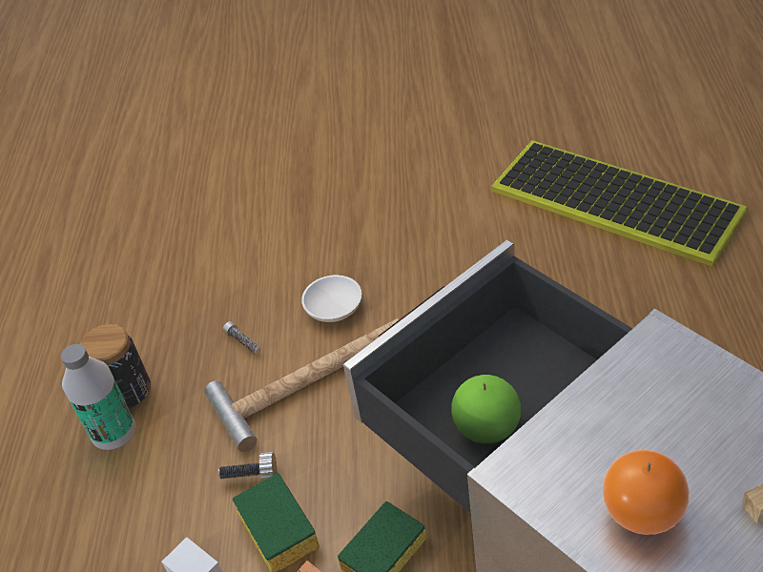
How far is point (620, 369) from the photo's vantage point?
99.9 cm

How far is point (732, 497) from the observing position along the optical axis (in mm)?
884

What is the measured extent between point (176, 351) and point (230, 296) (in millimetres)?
121

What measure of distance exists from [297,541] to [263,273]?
0.49m

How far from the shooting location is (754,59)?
1722 millimetres

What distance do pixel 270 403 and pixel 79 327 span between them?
34.8 cm

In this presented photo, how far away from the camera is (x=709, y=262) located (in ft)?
4.55

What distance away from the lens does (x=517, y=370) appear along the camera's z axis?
1148 millimetres

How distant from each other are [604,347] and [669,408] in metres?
0.17

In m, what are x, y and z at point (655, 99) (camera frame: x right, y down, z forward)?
(0.464, -0.316, 1.675)

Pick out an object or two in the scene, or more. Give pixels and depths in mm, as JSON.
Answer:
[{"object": "keyboard", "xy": [622, 201], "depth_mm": 1482}, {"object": "bottle", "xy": [96, 398], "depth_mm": 1219}]

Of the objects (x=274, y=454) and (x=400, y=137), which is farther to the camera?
(x=400, y=137)

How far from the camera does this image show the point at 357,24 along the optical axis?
195.6 cm

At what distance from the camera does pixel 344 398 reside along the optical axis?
4.271 ft

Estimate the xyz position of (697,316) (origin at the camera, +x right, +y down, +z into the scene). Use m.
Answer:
(0.426, 0.040, 1.331)

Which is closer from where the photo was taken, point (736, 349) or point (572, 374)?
point (572, 374)

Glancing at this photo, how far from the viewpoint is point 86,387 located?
1.21 m

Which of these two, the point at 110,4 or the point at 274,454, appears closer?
the point at 274,454
